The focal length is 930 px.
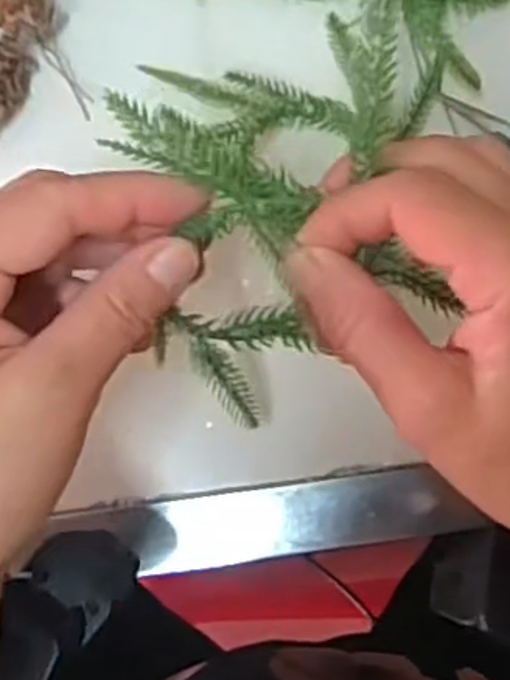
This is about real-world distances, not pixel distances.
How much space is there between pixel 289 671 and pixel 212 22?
0.303 m

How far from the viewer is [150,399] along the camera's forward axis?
1.287 ft

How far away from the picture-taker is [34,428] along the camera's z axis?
25.1 centimetres

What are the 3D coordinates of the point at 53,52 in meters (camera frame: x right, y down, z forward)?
(-0.081, -0.117, 0.398)

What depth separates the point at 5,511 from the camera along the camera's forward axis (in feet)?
0.828

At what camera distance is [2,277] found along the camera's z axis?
9.98 inches

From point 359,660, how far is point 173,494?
16.3 cm

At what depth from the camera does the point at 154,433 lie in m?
0.388

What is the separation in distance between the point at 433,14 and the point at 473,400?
20.7 centimetres

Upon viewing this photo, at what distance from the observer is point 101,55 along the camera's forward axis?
400 mm

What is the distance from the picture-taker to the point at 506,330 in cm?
23.2

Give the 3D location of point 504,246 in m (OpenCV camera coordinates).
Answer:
(0.064, -0.024, 0.232)

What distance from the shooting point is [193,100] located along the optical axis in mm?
389

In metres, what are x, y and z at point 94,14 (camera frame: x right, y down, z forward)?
(-0.065, -0.135, 0.404)

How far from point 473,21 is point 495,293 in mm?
207

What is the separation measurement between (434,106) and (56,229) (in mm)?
198

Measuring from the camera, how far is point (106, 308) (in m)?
0.260
